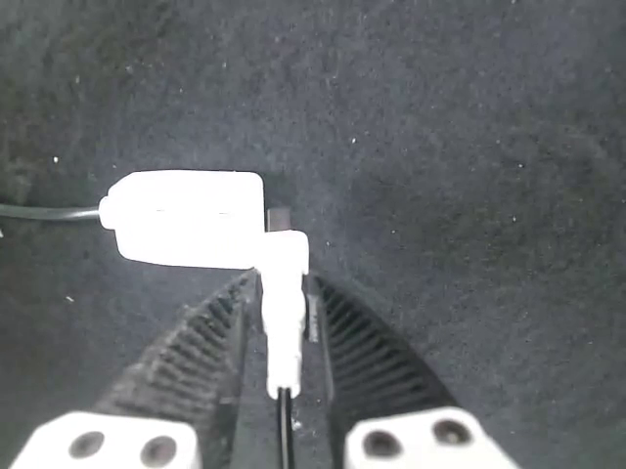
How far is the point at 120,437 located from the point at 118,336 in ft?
0.407

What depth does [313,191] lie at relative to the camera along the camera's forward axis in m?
0.159

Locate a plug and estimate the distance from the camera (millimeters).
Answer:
[283, 331], 121 millimeters

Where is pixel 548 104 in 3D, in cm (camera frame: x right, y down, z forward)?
(7.8, -4.0, 14.4)

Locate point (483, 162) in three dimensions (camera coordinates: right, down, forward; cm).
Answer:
(6.0, -2.2, 15.3)

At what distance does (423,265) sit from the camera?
169 mm

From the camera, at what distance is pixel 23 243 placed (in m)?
0.172

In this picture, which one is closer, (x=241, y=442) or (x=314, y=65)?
(x=314, y=65)

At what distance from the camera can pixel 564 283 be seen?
0.170 metres

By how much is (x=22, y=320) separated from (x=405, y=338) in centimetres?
16.0

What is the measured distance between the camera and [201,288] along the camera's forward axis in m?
0.177

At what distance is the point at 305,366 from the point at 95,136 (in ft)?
0.400

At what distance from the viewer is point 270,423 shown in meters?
0.204

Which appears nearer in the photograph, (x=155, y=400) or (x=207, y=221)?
(x=155, y=400)

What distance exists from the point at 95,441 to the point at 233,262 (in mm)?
81

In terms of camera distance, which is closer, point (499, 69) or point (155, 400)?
point (155, 400)

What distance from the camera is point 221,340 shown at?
0.332ft

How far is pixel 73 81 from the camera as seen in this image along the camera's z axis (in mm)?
147
